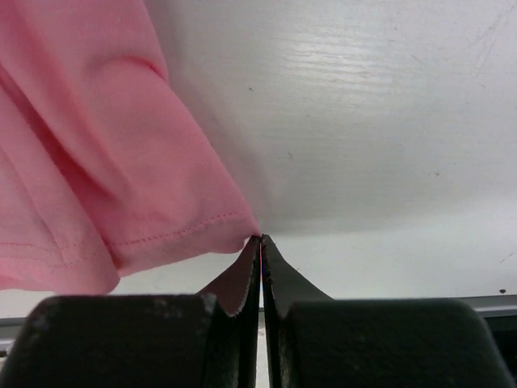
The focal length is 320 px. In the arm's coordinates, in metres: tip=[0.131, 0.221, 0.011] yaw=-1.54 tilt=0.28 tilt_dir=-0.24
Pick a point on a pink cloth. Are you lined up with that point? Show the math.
Pink cloth: pixel (117, 189)
Going straight down, the gripper lands at: (261, 229)
Gap right in the picture ≈ -0.058 m
Gap up in the picture ≈ 0.031 m
Picture right, in the arm's axes = (cos(yaw), sin(yaw)) = (cos(-1.54), sin(-1.54)) = (0.031, -1.000)
Picture up, in the arm's axes = (-sin(yaw), cos(yaw)) = (1.000, 0.031)
Move = gap right * picture right + gap up * picture up = -0.058 * (0.031, -1.000) + 0.031 * (1.000, 0.031) = (0.029, 0.059) m
Goal = tip + move = (0.131, 0.221) + (0.029, 0.059) = (0.160, 0.280) m
Length of the move = sqrt(0.029^2 + 0.059^2) = 0.066 m
Lined up (within 0.02 m)? 0.066 >= 0.02, so no
